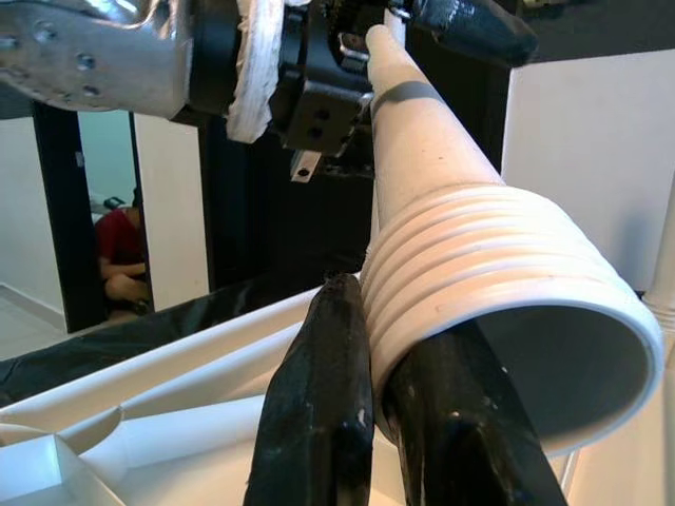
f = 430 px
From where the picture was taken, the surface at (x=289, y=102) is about 16.7 cm away.
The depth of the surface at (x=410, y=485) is 6.1 cm.
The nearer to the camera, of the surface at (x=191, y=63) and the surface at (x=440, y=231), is the surface at (x=440, y=231).
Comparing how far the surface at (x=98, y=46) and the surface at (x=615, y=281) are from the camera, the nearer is the surface at (x=615, y=281).
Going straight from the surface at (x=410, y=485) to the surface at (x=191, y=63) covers 14.7 cm.
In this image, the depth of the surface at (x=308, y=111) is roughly 16.8 cm.
